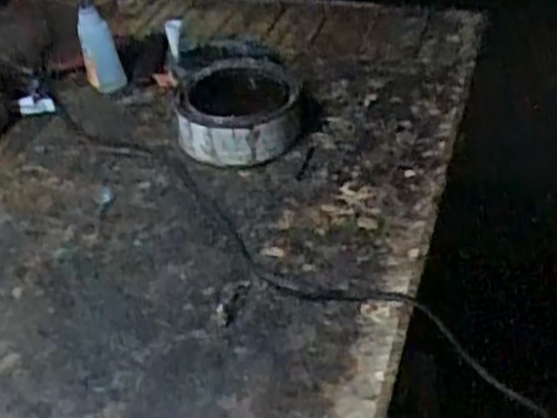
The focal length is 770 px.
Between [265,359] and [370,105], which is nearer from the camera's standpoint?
[265,359]

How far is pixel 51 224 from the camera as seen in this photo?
1.974 ft

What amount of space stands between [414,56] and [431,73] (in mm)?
45

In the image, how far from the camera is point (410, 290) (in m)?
0.524

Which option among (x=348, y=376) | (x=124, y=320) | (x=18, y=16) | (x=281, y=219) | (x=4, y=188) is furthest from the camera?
(x=18, y=16)

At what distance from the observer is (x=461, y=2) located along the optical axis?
0.834m

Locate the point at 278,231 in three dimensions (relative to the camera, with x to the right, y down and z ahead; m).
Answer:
(0.000, 0.017, 0.575)

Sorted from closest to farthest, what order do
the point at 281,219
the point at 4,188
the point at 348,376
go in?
the point at 348,376 → the point at 281,219 → the point at 4,188

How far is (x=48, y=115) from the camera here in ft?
2.355

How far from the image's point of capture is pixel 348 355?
1.580ft

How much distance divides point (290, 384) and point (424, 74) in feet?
1.263

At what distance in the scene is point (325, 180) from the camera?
619 mm

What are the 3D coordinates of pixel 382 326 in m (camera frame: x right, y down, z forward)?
(0.067, 0.076, 0.498)

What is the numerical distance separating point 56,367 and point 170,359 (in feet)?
0.242

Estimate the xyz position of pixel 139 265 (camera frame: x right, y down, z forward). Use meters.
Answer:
(-0.101, 0.041, 0.561)

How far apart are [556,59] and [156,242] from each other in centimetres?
34.0

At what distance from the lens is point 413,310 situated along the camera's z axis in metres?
0.510

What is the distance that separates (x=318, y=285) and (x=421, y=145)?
187 millimetres

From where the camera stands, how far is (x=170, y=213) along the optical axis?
0.598 meters

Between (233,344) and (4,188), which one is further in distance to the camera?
(4,188)

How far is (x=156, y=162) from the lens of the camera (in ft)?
2.132

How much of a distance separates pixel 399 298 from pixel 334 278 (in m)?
0.047
